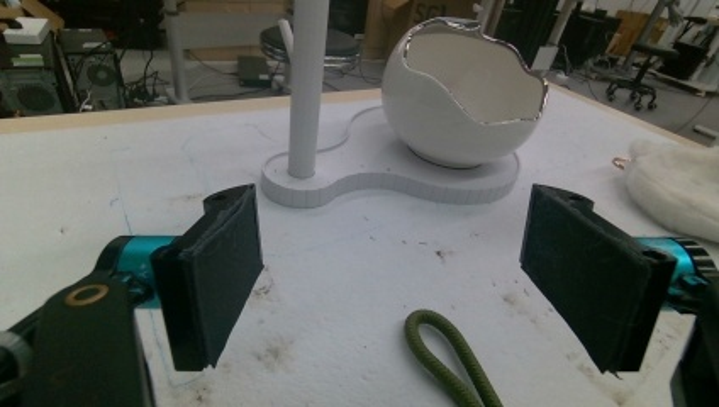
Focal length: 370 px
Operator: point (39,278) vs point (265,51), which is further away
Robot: point (265,51)
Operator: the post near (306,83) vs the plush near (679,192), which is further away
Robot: plush
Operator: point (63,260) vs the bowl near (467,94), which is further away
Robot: bowl near (467,94)
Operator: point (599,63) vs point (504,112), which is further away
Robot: point (599,63)
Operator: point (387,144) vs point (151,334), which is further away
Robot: point (387,144)
